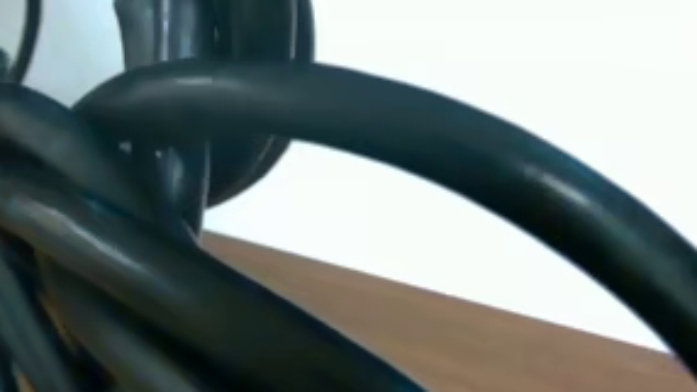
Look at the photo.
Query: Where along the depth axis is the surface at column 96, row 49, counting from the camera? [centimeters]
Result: approximately 83.2 cm
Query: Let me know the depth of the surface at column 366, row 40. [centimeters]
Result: approximately 69.5 cm
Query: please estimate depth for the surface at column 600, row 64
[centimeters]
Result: approximately 62.7 cm
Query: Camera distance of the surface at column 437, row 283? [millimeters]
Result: approximately 780 mm
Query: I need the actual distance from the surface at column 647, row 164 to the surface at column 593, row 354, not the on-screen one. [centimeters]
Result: approximately 16.7 cm
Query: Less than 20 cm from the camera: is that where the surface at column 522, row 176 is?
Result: yes
